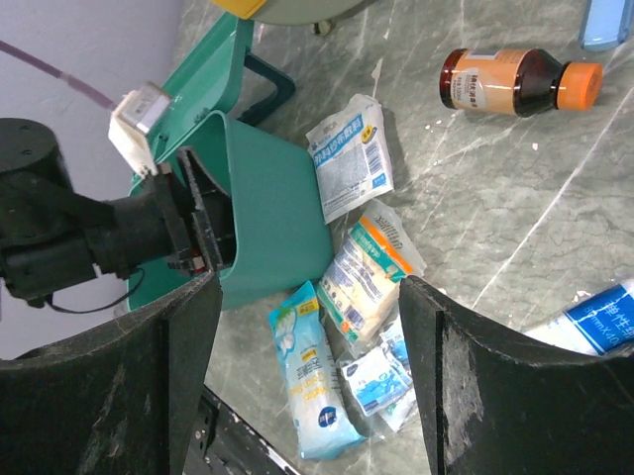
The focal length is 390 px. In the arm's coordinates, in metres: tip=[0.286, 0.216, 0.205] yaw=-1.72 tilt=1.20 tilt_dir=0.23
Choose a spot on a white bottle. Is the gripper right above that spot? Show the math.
White bottle: at (597, 326)
Where the gripper would land: (499, 290)
Gap right in the image: about 0.064 m
Gap up in the image: about -0.022 m
Image right, in the arm's axes = (cos(yaw), sin(yaw)) = (cos(-1.72), sin(-1.72)) = (-0.149, -0.989)
Image up, in the arm's axes = (-sin(yaw), cos(yaw)) = (0.989, -0.149)
Move = gap right * image right + gap up * image up = 0.064 * (-0.149, -0.989) + (-0.022) * (0.989, -0.149) = (-0.031, -0.060) m
New position = tip + move = (0.286, 0.216) + (-0.031, -0.060) = (0.255, 0.156) m
Distance to move = sqrt((-0.031)^2 + (-0.060)^2) = 0.068 m
Lined up (within 0.02 m)? 0.068 >= 0.02, so no
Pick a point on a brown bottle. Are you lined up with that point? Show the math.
Brown bottle: at (525, 83)
Where the gripper would land: (499, 290)
Gap right in the image: about 0.041 m
Gap up in the image: about 0.133 m
Image right, in the arm's axes = (cos(yaw), sin(yaw)) = (cos(-1.72), sin(-1.72)) = (-0.149, -0.989)
Image up, in the arm's axes = (-sin(yaw), cos(yaw)) = (0.989, -0.149)
Move = gap right * image right + gap up * image up = 0.041 * (-0.149, -0.989) + 0.133 * (0.989, -0.149) = (0.125, -0.060) m
New position = tip + move = (0.286, 0.216) + (0.125, -0.060) = (0.411, 0.156) m
Distance to move = sqrt(0.125^2 + (-0.060)^2) = 0.139 m
Lined up (within 0.02 m)? 0.139 >= 0.02, so no
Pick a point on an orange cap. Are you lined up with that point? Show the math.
Orange cap: at (580, 84)
Where the gripper would land: (499, 290)
Gap right in the image: about 0.069 m
Gap up in the image: about 0.124 m
Image right, in the arm's axes = (cos(yaw), sin(yaw)) = (cos(-1.72), sin(-1.72)) = (-0.149, -0.989)
Image up, in the arm's axes = (-sin(yaw), cos(yaw)) = (0.989, -0.149)
Move = gap right * image right + gap up * image up = 0.069 * (-0.149, -0.989) + 0.124 * (0.989, -0.149) = (0.112, -0.087) m
New position = tip + move = (0.286, 0.216) + (0.112, -0.087) = (0.398, 0.129) m
Distance to move = sqrt(0.112^2 + (-0.087)^2) = 0.142 m
Lined up (within 0.02 m)? 0.142 >= 0.02, so no
